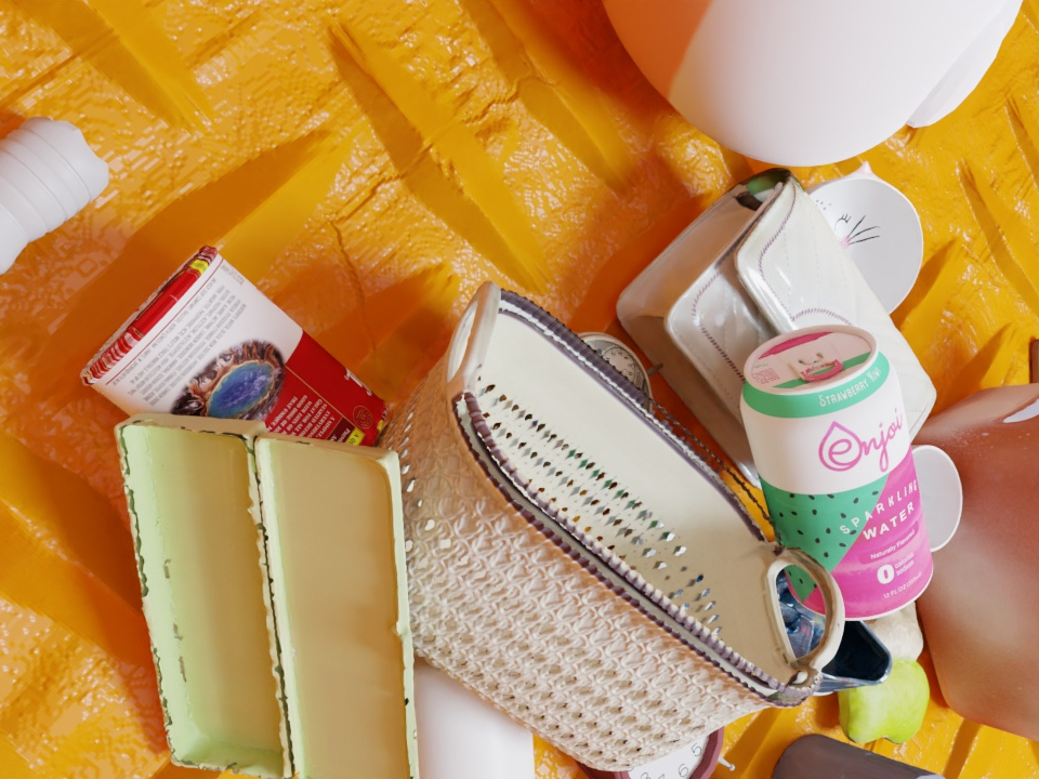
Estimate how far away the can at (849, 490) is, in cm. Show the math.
Edge pixels: (802, 328), (875, 617)
Actual span ≈ 17.6 cm
Apparent span = sqrt((875 - 802)^2 + (617 - 328)^2) = 298 px
Focal length ≈ 990 px
Distance = focal length * actual span / apparent span = 990 * 17.6 / 298 = 58.5 cm
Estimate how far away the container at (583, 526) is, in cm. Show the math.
Edge pixels: (429, 371), (799, 704)
Actual span ≈ 25.6 cm
Apparent span = sqrt((799 - 429)^2 + (704 - 371)^2) = 498 px
Distance = focal length * actual span / apparent span = 990 * 25.6 / 498 = 50.9 cm
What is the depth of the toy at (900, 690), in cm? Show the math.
Edge pixels: (888, 614), (898, 744)
Actual span ≈ 9.9 cm
Apparent span = sqrt((898 - 888)^2 + (744 - 614)^2) = 130 px
Distance = focal length * actual span / apparent span = 990 * 9.9 / 130 = 75.4 cm
